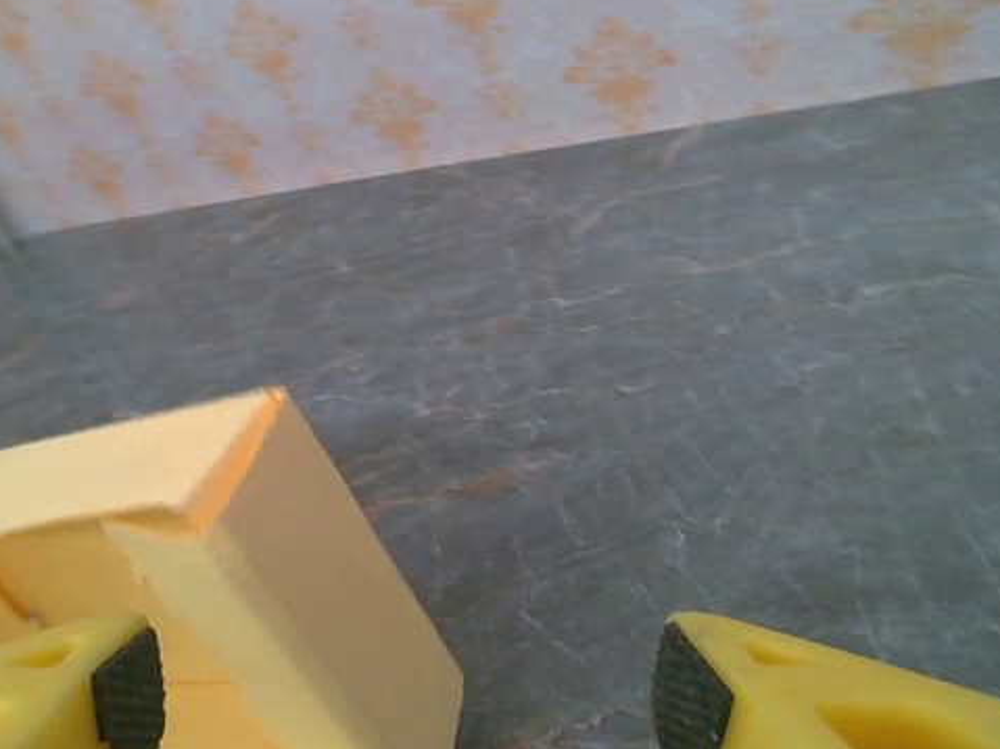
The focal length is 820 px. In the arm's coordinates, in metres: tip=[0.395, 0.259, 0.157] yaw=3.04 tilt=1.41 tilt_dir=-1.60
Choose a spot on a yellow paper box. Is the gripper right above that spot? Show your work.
Yellow paper box: pixel (209, 518)
Spot straight below the gripper: below the image
Error right in the image ≈ -0.045 m
Error up in the image ≈ 0.048 m
Image right, in the arm's axes = (cos(yaw), sin(yaw)) = (cos(3.04), sin(3.04)) = (-0.995, 0.101)
Image up, in the arm's axes = (-sin(yaw), cos(yaw)) = (-0.101, -0.995)
Move = error right * image right + error up * image up = -0.045 * (-0.995, 0.101) + 0.048 * (-0.101, -0.995) = (0.040, -0.052) m
New position = tip + move = (0.395, 0.259) + (0.040, -0.052) = (0.435, 0.207) m
Distance to move = sqrt(0.040^2 + (-0.052)^2) = 0.066 m
Lined up (within 0.02 m)? 0.066 >= 0.02, so no
